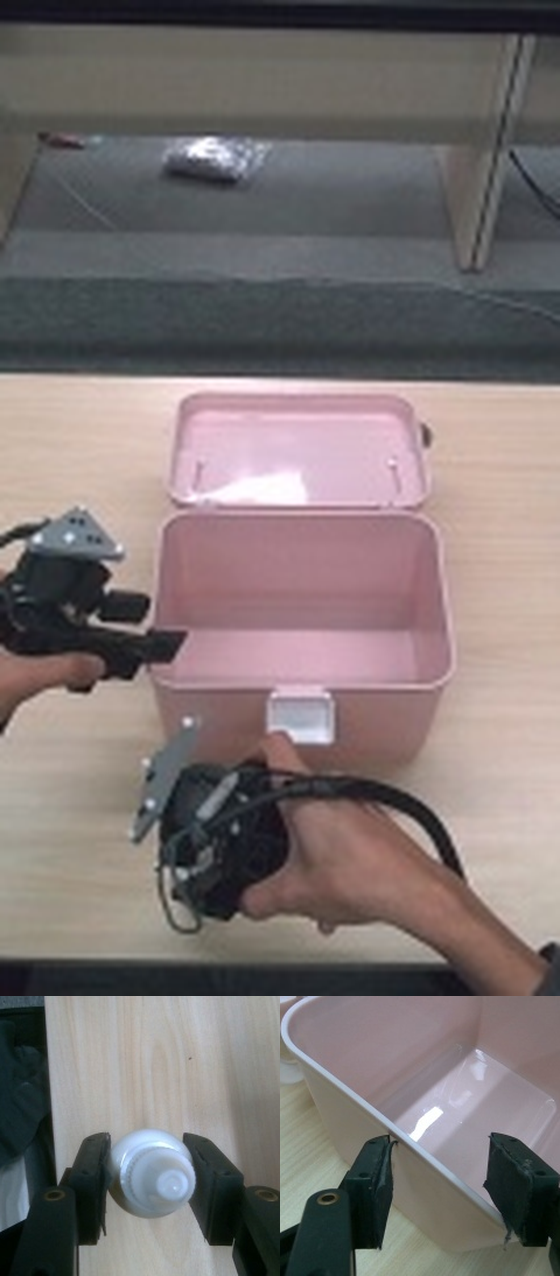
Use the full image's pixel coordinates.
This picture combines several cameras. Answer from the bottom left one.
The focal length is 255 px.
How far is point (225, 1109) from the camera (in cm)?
14.5
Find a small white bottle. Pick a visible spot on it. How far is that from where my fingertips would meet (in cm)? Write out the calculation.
Where the fingertips would meet: pixel (140, 1150), depth ≈ 11.2 cm
Small white bottle: pixel (154, 1176), depth ≈ 7.4 cm
Forward = object depth − fingertip depth = 7.4 − 11.2 = -3.8 cm
Right of the fingertips ≈ 0.1 cm
Down from the fingertips ≈ 0.5 cm
Total distance = √(forward² + right² + down²) = √((-3.8)² + 0.1² + 0.5²) = 3.8 cm
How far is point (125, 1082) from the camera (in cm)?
14.8
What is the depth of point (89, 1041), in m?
0.150
